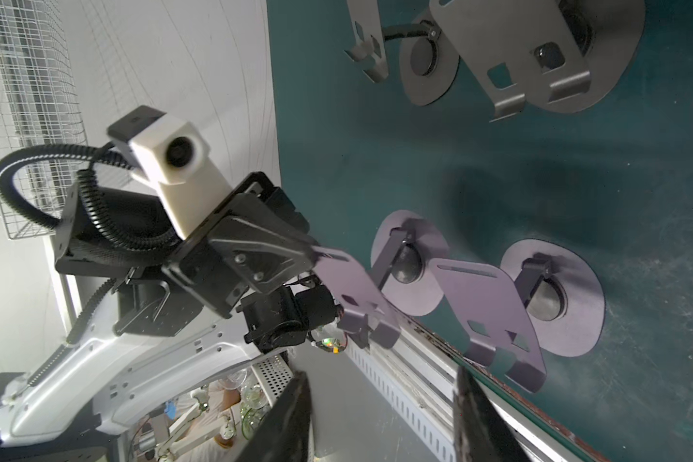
end effector lateral offset to the ribbed black hose located at (x=66, y=347)	left by 31.1 cm
the ribbed black hose located at (x=66, y=347) approach-axis distance ahead of gripper	16.4 cm
